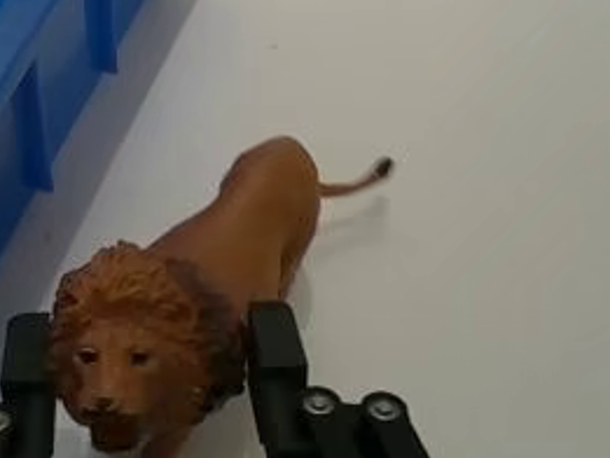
Tell me by how much the spot at pixel (590, 132) is farther from the camera than the spot at pixel (115, 431). In centimetres, please.
Answer: 12.9 centimeters.
distance camera the spot at pixel (127, 431)
In centimetres, please.
Answer: 15.7 centimeters.
Work out how far the spot at pixel (590, 132) is from the spot at pixel (192, 57). In centimetres, please.
Answer: 11.8 centimeters.
What's the depth of the spot at pixel (333, 248) in this frame, in centimetres?
Answer: 24.8 centimeters.
What distance is the spot at pixel (192, 57) from the camera at, in centimetres?
Answer: 27.9 centimeters.
How far away from the viewer does the spot at pixel (379, 225) sit, in centimetres?
Answer: 25.5 centimeters.
Where along the depth axis is the spot at pixel (96, 162), counting from the camera, in centimetres?
Answer: 25.1 centimeters.
